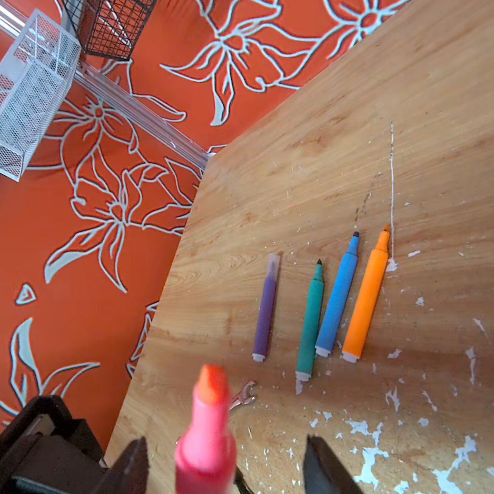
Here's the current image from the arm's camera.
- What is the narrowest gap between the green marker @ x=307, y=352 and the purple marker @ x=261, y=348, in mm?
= 62
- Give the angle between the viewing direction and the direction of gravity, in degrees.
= 61
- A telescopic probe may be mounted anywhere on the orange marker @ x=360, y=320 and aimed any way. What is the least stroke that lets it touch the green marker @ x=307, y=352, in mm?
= 39
